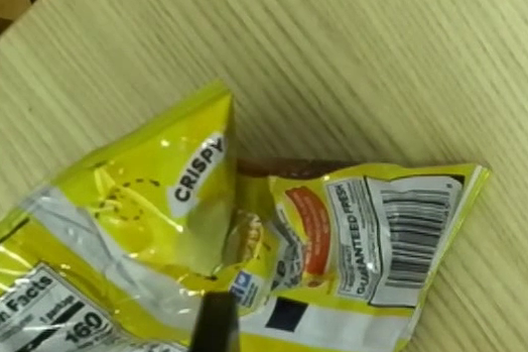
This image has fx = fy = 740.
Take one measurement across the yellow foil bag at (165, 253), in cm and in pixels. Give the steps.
Real span ≈ 12.4 cm
Opposite edges: (17, 207), (411, 332)
Apparent span = √((411 − 17)² + (332 − 207)²) = 413 px
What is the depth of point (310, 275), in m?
0.21
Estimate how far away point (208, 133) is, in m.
0.19
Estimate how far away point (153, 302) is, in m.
0.22
